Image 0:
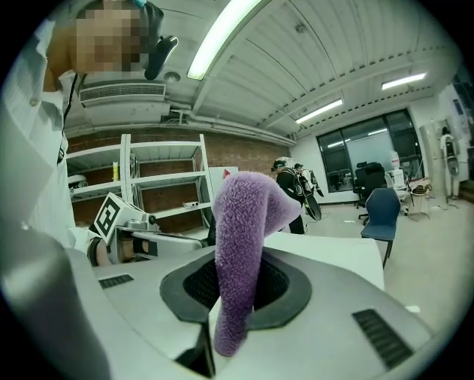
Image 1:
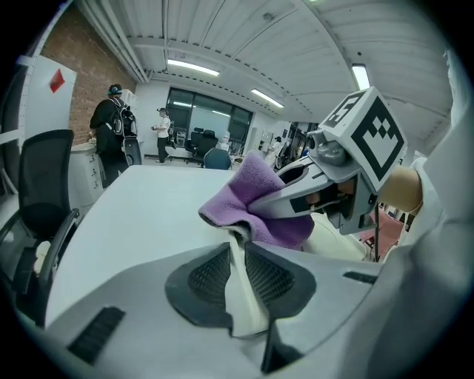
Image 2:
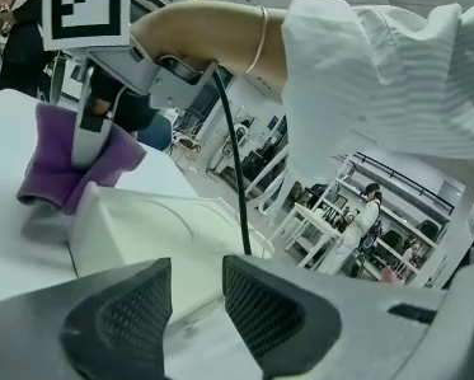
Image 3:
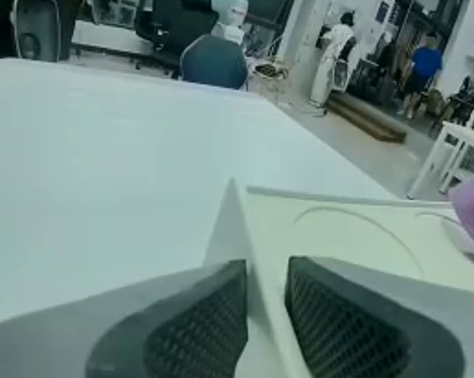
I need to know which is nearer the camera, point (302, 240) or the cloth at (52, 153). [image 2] The cloth at (52, 153)
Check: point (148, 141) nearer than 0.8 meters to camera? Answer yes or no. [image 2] No
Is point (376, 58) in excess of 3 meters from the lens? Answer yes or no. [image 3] Yes
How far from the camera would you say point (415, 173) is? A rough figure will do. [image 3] 2.9 meters
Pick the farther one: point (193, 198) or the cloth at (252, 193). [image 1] Point (193, 198)
